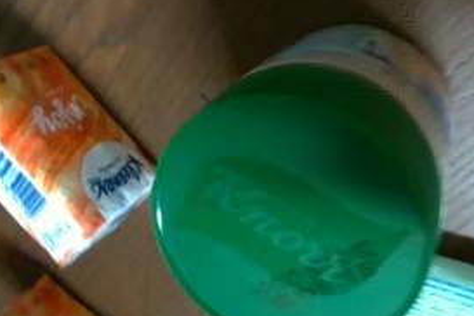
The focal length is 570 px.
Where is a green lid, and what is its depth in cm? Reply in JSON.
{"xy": [299, 179], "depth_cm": 11.8}
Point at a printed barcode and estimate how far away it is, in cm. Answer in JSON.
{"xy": [2, 167], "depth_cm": 19.9}
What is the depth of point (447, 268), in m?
0.192
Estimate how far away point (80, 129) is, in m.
0.212
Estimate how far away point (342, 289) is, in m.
0.125
